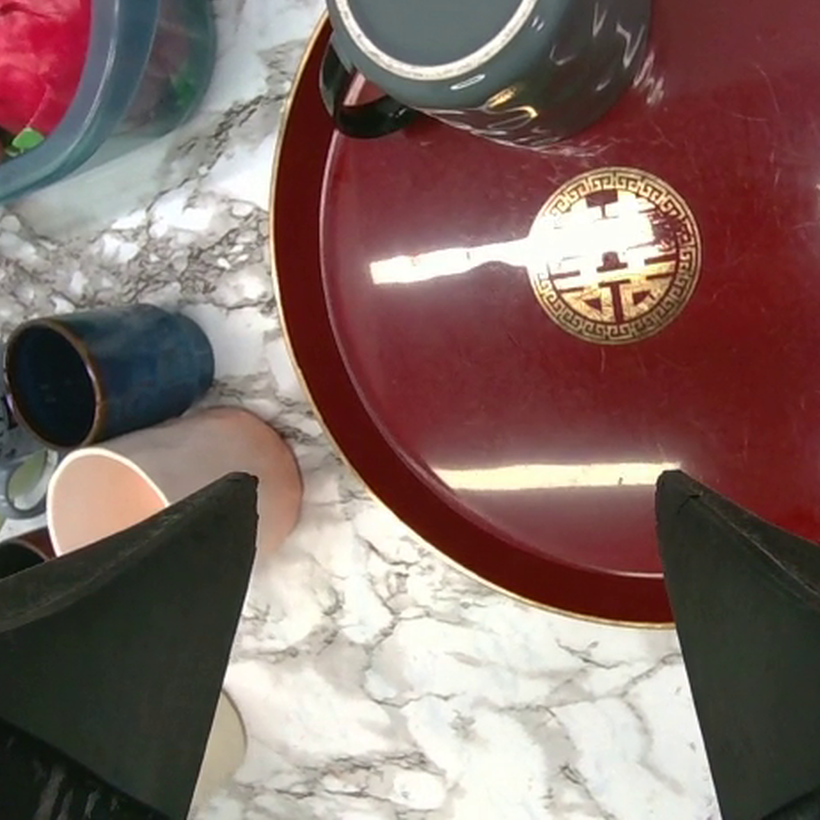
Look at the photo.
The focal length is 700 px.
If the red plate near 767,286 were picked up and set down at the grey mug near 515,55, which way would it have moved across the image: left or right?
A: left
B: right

A: left

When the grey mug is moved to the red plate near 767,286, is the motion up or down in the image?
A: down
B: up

A: down

